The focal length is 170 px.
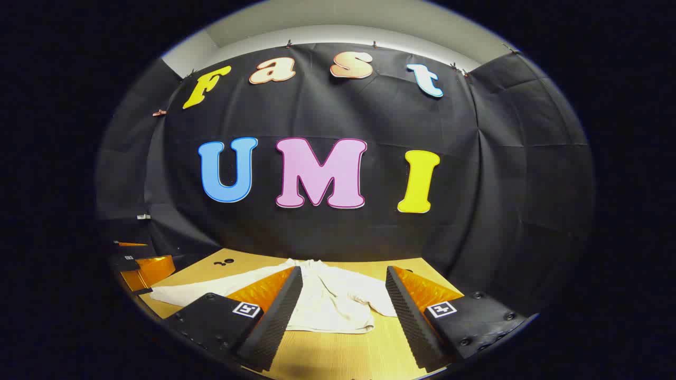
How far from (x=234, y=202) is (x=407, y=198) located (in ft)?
2.50

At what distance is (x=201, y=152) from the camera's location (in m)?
0.53

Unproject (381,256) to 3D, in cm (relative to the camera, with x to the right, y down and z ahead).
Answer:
(20.6, 34.2, 75.8)

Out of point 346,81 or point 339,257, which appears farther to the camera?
point 339,257

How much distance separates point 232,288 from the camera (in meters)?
0.40

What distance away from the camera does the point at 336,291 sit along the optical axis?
469 millimetres

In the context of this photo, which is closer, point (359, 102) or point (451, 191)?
point (359, 102)

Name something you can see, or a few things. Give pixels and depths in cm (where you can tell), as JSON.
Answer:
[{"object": "sleeve", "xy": [206, 289]}, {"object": "garment", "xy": [329, 301], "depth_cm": 40.3}]

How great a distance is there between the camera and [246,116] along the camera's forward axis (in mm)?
577

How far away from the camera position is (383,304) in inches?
15.71

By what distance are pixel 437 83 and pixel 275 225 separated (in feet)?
3.78

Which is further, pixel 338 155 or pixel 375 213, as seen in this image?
pixel 375 213

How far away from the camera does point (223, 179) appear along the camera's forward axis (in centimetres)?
60.2

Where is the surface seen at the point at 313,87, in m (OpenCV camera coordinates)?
(-0.108, -0.523, 0.589)

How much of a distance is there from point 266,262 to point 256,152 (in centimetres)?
56.4

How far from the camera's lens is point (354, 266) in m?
0.71

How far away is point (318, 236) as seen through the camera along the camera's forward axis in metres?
0.72

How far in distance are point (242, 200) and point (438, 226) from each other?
0.93 m
